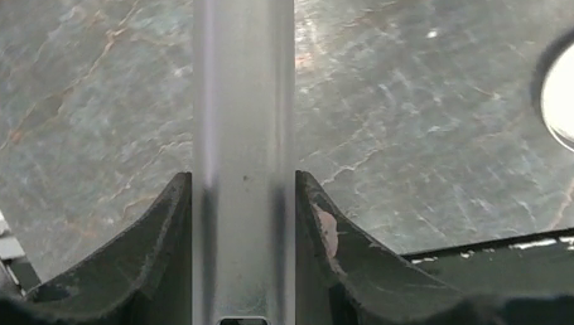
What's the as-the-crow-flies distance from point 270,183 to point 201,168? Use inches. About 0.6 in apart.
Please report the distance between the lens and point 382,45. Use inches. It's roughly 13.6 in from the lens.
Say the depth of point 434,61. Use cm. Roughly 34.6 cm.
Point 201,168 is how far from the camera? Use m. It's 0.126 m away.
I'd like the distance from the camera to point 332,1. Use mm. Roughly 335 mm.
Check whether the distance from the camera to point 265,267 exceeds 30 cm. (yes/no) No.
